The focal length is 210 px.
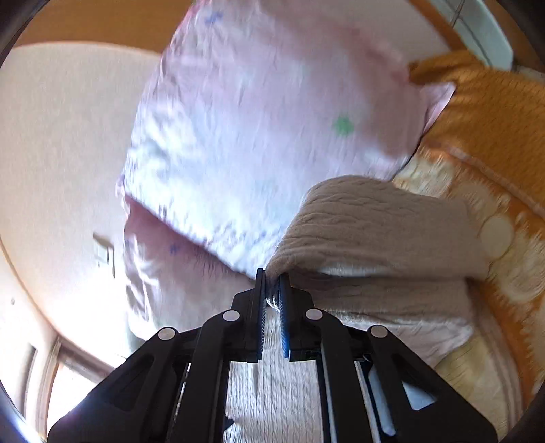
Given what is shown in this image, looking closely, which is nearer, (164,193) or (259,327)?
(259,327)

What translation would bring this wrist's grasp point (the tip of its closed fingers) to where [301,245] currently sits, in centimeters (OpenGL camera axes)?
(1.6, 2.3, 0.8)

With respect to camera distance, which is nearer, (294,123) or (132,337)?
(294,123)

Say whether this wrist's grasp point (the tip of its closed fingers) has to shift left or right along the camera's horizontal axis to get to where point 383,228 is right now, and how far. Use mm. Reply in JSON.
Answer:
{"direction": "right", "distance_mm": 68}

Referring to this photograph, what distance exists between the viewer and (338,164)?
9.05 inches

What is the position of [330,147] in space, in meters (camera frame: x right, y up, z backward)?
(0.063, 0.082, -0.219)

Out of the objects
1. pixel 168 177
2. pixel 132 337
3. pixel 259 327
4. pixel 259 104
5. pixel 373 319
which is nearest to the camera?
pixel 259 327

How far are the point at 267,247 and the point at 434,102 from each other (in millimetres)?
352

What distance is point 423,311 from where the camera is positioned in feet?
0.284

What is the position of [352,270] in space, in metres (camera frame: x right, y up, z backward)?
(0.045, -0.028, -0.113)

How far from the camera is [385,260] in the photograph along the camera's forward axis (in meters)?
0.109

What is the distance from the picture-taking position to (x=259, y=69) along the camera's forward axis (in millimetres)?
186

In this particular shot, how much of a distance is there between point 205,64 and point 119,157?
310mm

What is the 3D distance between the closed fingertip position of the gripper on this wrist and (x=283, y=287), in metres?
0.036

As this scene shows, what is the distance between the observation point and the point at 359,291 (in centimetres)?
11.6

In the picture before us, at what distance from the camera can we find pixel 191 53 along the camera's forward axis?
18.9cm

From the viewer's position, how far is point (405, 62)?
19.4 cm

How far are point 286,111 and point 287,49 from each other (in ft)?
0.247

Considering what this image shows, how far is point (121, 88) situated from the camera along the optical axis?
290 millimetres

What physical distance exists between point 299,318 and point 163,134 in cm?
29.4

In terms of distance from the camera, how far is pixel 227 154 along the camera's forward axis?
245mm

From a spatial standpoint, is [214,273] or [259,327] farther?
[214,273]

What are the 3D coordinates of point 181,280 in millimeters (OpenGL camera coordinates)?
(-181, -116, -376)

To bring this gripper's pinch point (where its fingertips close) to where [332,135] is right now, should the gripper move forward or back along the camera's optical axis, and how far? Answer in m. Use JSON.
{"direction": "forward", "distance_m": 0.081}

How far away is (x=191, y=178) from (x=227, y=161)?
0.225 ft

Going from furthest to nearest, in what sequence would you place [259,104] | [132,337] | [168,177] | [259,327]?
[132,337], [168,177], [259,104], [259,327]

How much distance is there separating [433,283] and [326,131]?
0.595ft
